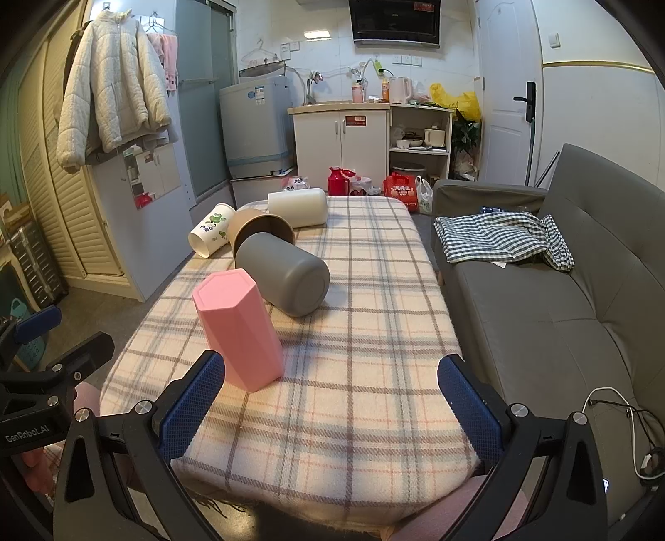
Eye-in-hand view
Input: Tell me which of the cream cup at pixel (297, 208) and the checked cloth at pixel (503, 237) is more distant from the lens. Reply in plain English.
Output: The checked cloth is the more distant one.
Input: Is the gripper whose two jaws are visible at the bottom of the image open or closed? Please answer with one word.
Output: Open
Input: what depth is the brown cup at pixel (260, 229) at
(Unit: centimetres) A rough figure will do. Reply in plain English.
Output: The brown cup at pixel (260, 229) sits about 32 cm away.
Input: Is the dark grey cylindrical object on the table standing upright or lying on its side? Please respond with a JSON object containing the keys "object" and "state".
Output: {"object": "dark grey cylindrical object", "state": "lying on its side"}
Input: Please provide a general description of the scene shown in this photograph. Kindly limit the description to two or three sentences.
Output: The photograph shows a domestic room in which a table covered with a plaid cloth holds several cup-like objects in pink, grey, brown and white. A grey sofa stands to the right, and a counter with cabinets and shelves is visible in the background. A pale padded jacket hangs on the left, and parts of robotic grippers appear in the foreground.
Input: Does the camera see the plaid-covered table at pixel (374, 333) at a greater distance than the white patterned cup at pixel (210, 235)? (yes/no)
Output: No
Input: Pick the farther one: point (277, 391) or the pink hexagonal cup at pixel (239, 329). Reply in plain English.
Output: Point (277, 391) is farther.
